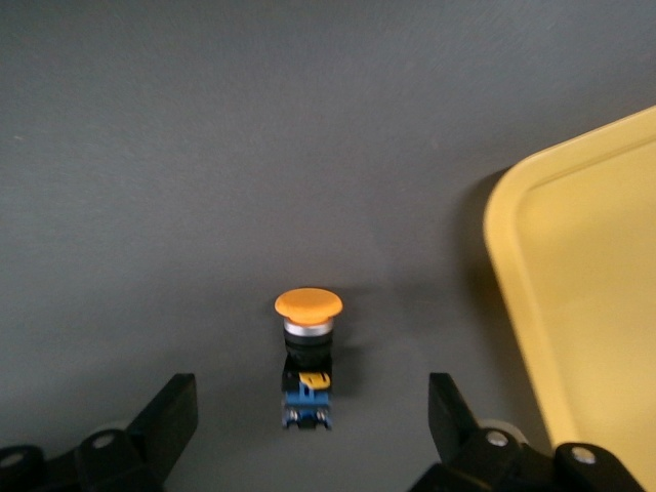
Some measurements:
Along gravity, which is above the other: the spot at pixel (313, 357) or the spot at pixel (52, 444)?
The spot at pixel (313, 357).
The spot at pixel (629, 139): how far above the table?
1.2 inches.
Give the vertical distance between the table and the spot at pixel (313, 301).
0.7 inches.
